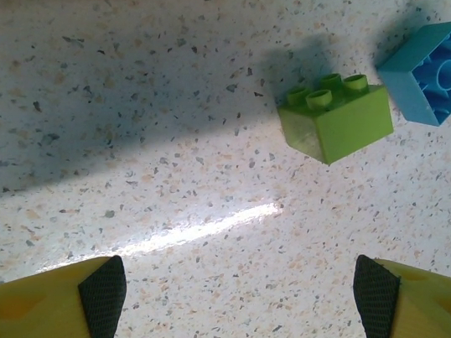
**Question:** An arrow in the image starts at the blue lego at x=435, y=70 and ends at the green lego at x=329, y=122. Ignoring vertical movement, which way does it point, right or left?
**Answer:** left

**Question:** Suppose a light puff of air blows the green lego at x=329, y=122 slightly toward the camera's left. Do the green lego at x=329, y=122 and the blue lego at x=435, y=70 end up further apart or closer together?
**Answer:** further apart

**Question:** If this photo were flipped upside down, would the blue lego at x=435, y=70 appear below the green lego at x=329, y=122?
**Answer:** yes

